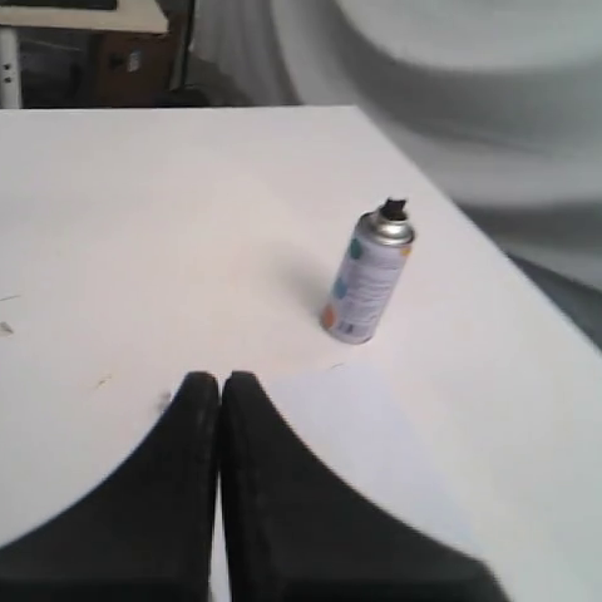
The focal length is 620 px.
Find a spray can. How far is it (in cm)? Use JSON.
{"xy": [383, 237], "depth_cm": 57.6}
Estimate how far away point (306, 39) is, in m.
1.576
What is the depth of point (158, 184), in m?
0.843
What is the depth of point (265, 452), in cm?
8.5
